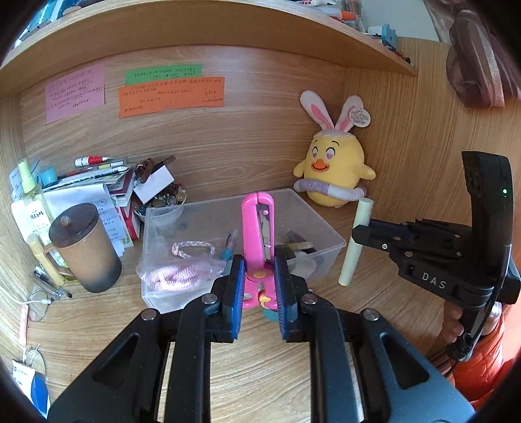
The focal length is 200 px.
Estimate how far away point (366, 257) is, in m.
0.331
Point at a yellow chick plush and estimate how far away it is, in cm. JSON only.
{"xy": [333, 168], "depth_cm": 39.2}
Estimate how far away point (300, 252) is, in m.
0.270
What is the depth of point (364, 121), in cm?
38.7
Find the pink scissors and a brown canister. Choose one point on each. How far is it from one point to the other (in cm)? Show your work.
Pink scissors: at (257, 207), depth ~ 13.2 cm
Brown canister: at (102, 273), depth ~ 20.8 cm
Difference across the image ~ 24.2 cm
Depth difference = 20.8 - 13.2 = 7.6 cm
Distance = sqrt(difference across the image**2 + depth difference**2) = sqrt(24.2**2 + 7.6**2) = 25.4 cm
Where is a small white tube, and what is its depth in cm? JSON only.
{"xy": [364, 209], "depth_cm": 17.3}
